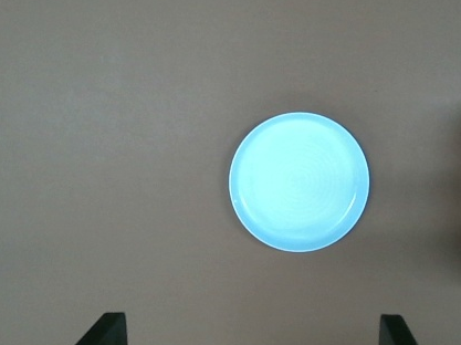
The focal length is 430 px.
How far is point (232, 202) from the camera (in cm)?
57.3
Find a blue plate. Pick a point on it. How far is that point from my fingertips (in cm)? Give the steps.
Where the fingertips would meet: at (253, 338), depth ≈ 16.4 cm
Blue plate: at (300, 176), depth ≈ 58.0 cm
Ahead = object depth - fingertip depth = 58.0 - 16.4 = 41.6 cm
Right of the fingertips ≈ 3.8 cm
Down from the fingertips ≈ -6.2 cm
Distance = √(ahead² + right² + down²) = √(41.6² + 3.8² + (-6.2)²) = 42.2 cm
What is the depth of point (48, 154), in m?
0.577
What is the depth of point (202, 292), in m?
0.596
